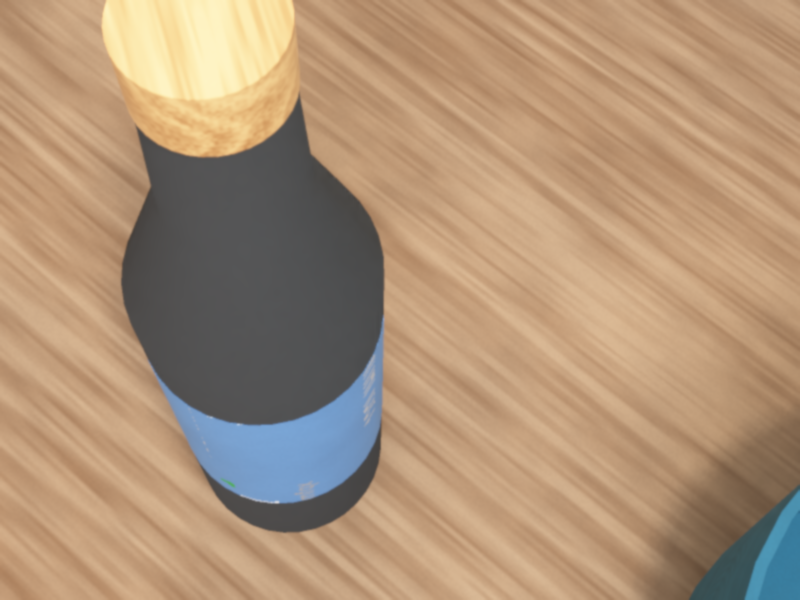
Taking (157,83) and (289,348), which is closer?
(157,83)

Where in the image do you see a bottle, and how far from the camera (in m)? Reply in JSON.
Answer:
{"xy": [249, 262], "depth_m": 0.231}

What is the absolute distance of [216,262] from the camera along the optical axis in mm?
231

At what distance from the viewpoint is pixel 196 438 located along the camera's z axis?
1.029ft

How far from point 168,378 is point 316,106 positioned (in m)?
0.203

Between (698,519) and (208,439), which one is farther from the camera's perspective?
(698,519)

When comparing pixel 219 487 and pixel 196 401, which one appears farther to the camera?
pixel 219 487

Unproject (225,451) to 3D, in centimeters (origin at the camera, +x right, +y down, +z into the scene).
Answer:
(-4.5, 3.9, 30.8)

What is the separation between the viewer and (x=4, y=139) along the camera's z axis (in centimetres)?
44.3

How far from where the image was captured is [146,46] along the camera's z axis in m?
0.185

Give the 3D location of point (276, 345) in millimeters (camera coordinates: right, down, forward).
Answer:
(-26, 10, 250)

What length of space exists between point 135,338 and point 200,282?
0.605 feet

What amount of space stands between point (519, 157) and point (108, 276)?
0.156 metres

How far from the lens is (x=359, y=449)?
13.38 inches

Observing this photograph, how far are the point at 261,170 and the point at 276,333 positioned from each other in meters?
0.051

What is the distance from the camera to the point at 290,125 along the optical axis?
205 millimetres

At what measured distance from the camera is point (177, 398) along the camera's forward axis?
0.932ft

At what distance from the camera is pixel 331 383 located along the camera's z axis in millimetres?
272
